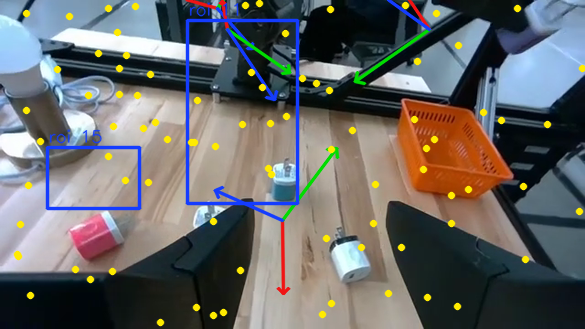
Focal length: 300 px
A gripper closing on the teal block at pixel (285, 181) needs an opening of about 3.0 centimetres.
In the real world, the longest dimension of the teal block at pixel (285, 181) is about 5.1 centimetres.
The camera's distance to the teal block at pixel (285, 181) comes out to 33.5 centimetres.
